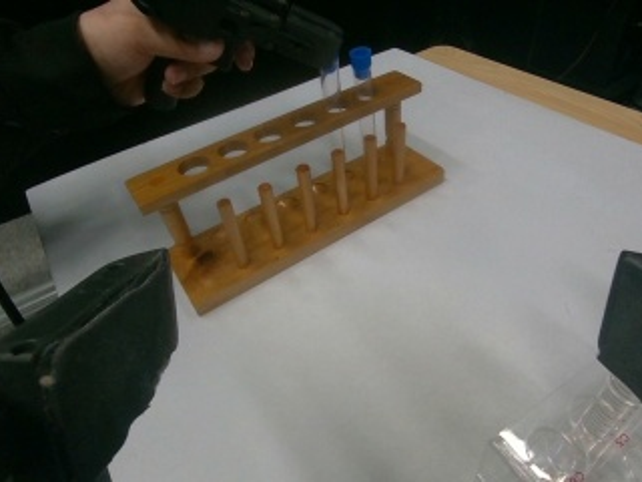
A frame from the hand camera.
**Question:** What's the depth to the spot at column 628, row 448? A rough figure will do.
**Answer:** 0.16 metres

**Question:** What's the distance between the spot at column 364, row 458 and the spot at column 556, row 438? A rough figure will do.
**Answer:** 0.10 metres

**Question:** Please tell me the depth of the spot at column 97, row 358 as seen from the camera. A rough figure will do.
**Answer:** 0.06 metres

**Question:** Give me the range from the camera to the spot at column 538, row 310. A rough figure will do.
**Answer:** 0.28 metres

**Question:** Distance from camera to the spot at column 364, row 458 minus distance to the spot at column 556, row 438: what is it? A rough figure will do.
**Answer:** 0.07 metres

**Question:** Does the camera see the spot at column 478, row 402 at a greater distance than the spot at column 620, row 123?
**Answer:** no

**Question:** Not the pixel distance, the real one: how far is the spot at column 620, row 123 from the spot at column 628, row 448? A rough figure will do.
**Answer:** 0.43 metres

